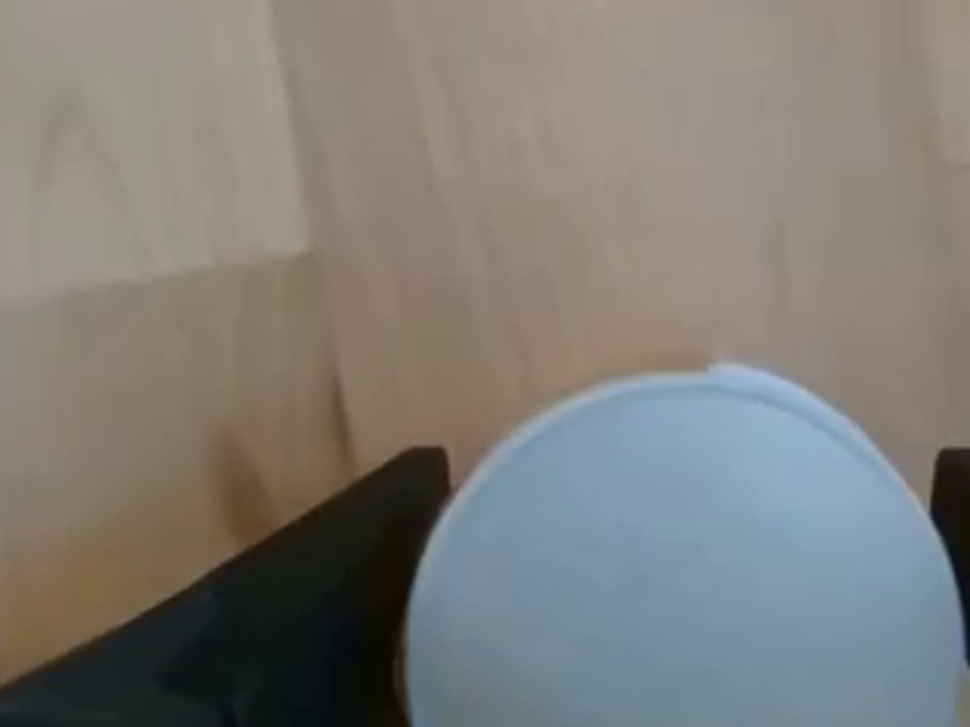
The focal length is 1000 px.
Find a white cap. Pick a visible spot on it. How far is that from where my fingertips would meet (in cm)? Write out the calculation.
Where the fingertips would meet: pixel (702, 489), depth ≈ 10.9 cm
White cap: pixel (688, 636), depth ≈ 7.8 cm
Forward = object depth − fingertip depth = 7.8 − 10.9 = -3.1 cm
Right of the fingertips ≈ -0.4 cm
Down from the fingertips ≈ 0.7 cm
Distance = √(forward² + right² + down²) = √((-3.1)² + (-0.4)² + 0.7²) = 3.2 cm
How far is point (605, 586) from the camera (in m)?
0.078
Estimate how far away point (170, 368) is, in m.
0.139
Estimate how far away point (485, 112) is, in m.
0.145
